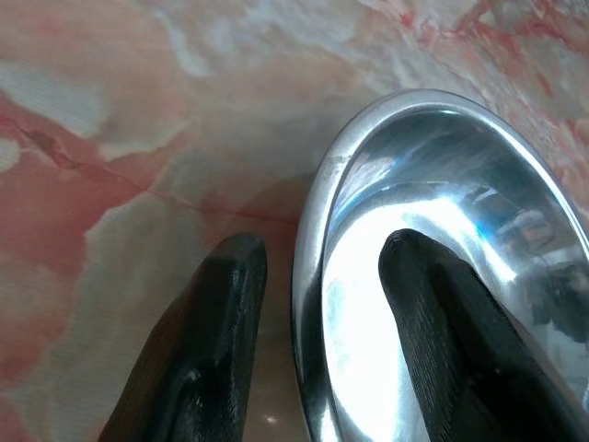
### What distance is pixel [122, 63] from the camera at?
From the lens, pixel [122, 63] is about 5 inches away.

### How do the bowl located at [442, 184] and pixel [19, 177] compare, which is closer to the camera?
In the comparison between the bowl located at [442, 184] and pixel [19, 177], the closer to the camera is pixel [19, 177].

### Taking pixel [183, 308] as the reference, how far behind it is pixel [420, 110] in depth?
From the camera, pixel [420, 110] is more distant than pixel [183, 308] by 3 inches.

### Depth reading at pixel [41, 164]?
Pixel [41, 164] has a depth from the camera of 5 inches.

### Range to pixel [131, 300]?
Along the camera's viewing axis, pixel [131, 300] is 5 inches out.

